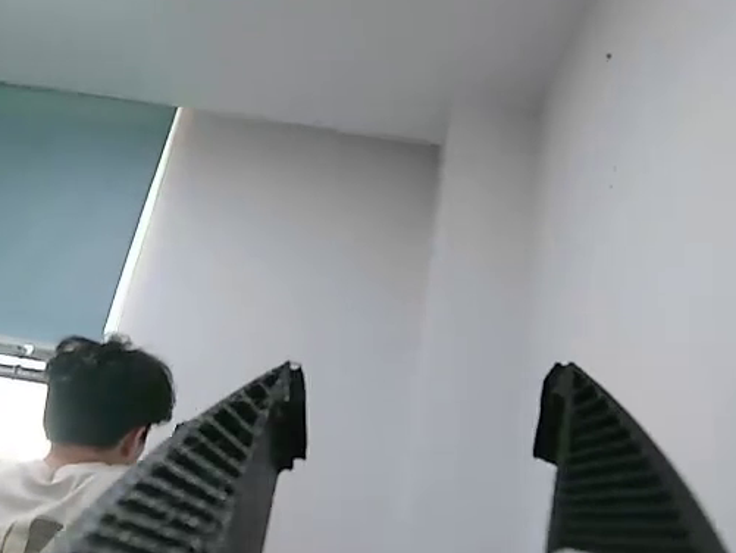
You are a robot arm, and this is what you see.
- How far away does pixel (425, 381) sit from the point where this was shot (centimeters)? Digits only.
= 150.1
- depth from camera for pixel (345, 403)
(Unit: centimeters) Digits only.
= 172.3
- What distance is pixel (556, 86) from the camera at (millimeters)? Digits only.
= 1648
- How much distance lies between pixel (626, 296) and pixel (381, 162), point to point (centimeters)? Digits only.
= 101.4
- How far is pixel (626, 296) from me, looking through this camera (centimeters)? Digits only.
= 113.9
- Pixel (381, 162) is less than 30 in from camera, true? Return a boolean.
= False
